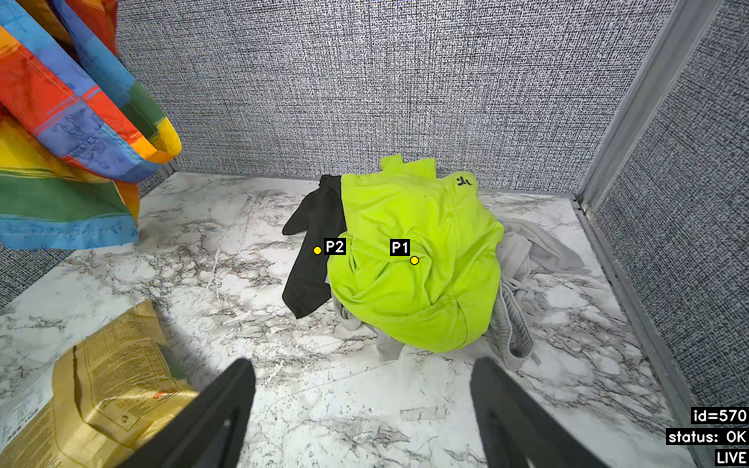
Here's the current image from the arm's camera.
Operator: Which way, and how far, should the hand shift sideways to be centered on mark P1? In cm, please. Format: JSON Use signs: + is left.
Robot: {"left_cm": -7.5}
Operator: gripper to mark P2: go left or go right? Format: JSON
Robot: {"answer": "left"}
